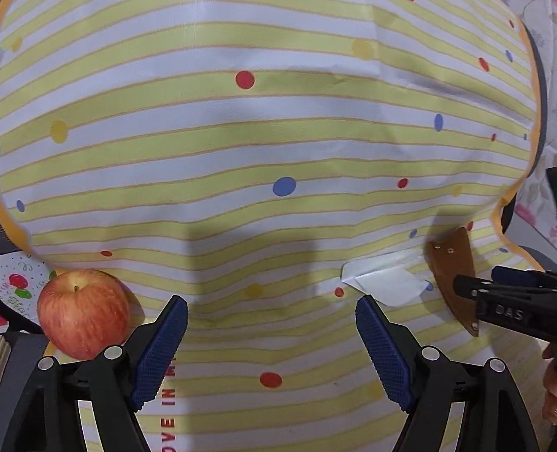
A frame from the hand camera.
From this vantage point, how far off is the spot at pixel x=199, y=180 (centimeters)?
13.7

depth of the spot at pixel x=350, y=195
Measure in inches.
7.0

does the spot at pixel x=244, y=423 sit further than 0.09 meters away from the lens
yes

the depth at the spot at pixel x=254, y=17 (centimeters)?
10.0

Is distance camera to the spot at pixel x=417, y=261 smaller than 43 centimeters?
yes

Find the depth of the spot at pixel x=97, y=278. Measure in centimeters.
16.3

